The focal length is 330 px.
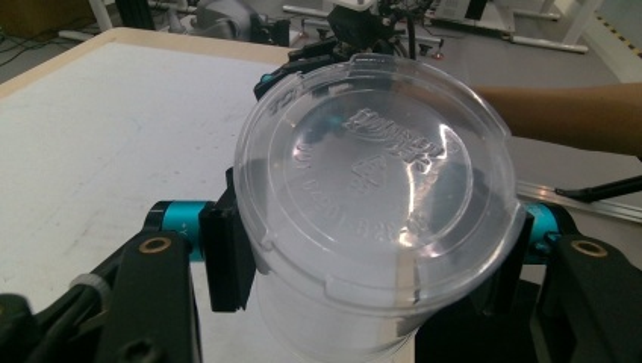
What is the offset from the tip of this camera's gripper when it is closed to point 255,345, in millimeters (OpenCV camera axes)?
(-54, 103, 107)

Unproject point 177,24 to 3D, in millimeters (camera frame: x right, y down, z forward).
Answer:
(-933, -1021, 2126)

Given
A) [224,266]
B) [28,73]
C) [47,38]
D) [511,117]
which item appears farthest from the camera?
[47,38]

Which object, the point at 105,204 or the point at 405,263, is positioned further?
the point at 105,204

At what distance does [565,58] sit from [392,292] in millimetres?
3147

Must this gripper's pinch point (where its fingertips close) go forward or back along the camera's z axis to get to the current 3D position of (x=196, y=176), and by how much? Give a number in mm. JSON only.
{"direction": "forward", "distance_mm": 219}

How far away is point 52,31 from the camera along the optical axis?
6.492ft

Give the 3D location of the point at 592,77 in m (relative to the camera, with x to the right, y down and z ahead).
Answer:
(1.829, -0.700, 2.195)

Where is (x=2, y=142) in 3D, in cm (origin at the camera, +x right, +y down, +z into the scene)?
(-34.3, -4.2, 35.2)

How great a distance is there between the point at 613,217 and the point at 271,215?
1436 mm

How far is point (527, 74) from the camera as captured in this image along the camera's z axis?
217.1cm

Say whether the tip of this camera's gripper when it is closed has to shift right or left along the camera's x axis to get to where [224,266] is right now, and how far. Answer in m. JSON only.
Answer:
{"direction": "left", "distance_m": 0.034}

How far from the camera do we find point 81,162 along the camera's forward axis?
337 millimetres

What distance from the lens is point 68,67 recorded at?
1.609 feet

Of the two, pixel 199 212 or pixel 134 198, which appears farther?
pixel 134 198

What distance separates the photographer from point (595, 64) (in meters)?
2.38

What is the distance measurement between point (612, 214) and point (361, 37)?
1273 millimetres

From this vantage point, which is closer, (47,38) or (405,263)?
(405,263)

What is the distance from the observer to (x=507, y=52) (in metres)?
2.46

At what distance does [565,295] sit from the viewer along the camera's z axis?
2.47 inches

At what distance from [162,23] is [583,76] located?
287.2 cm

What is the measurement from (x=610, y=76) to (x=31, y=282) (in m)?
3.09

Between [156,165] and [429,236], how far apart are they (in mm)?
333

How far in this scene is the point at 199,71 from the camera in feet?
1.63

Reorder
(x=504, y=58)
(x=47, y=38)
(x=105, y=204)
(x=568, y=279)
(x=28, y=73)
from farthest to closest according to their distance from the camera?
1. (x=504, y=58)
2. (x=47, y=38)
3. (x=28, y=73)
4. (x=105, y=204)
5. (x=568, y=279)

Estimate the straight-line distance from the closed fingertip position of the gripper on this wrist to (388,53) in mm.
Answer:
239

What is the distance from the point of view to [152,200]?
1.004 feet
